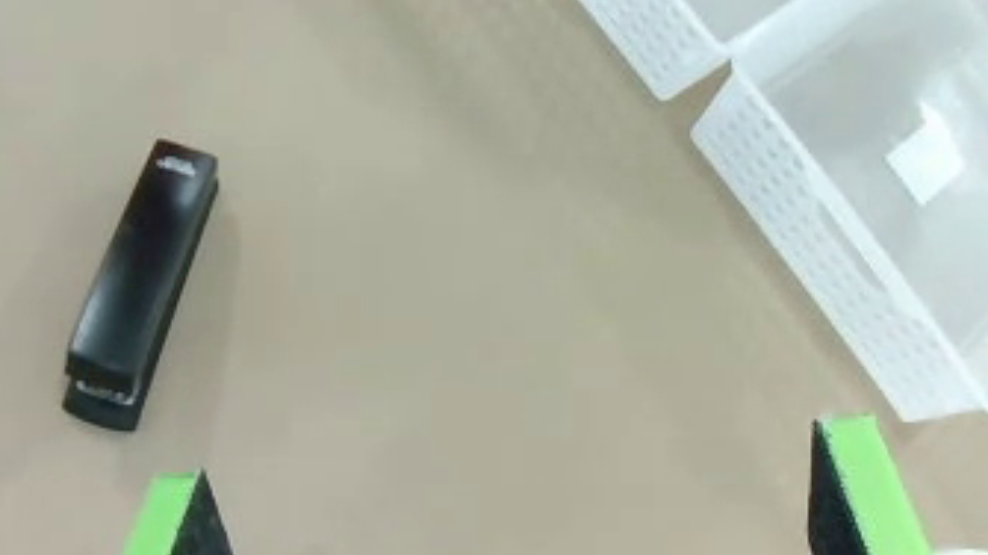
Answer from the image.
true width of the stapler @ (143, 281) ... 0.032 m
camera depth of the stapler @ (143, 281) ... 0.402 m
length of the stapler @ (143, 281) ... 0.122 m
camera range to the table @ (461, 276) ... 0.492 m
